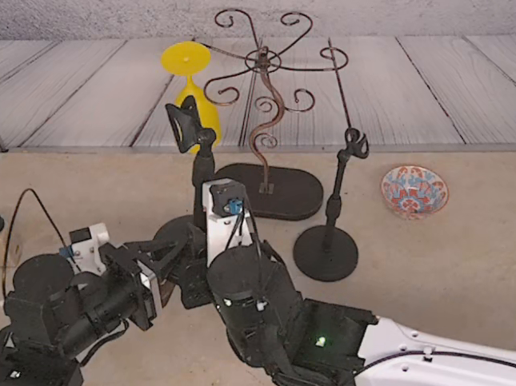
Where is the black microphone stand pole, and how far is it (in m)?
(353, 139), 0.924 m
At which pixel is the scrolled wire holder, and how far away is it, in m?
(266, 63), 0.920 m
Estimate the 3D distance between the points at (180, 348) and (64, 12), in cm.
60.6
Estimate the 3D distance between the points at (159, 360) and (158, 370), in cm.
1.8
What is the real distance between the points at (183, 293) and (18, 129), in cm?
77.2
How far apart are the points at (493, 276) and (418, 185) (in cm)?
21.2
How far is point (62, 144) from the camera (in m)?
1.278
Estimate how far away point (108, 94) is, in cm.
117.0
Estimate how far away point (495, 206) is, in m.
1.140
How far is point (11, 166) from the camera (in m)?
1.230
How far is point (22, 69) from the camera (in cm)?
112.9
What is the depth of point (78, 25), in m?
1.064
